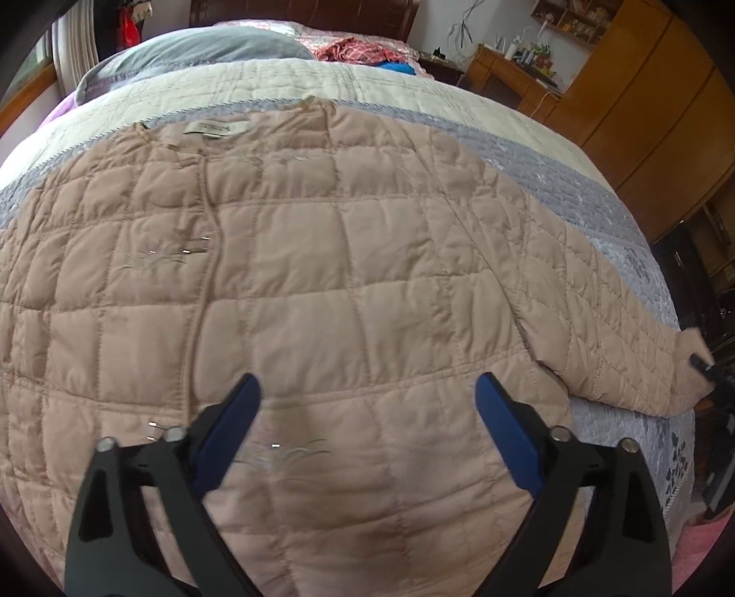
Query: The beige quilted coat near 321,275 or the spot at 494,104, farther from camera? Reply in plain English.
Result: The spot at 494,104 lies farther out.
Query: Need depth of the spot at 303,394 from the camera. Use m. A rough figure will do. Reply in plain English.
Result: It's roughly 0.13 m from the lens.
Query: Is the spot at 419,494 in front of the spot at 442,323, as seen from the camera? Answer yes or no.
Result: Yes.
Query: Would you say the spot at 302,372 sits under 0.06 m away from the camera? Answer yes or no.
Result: No.
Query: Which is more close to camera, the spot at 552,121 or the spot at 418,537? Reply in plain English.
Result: The spot at 418,537 is closer to the camera.
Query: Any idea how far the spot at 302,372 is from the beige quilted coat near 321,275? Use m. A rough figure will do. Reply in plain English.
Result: Best guess: 0.06 m.
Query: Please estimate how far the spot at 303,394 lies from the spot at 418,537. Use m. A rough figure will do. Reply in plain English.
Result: They're about 0.10 m apart.
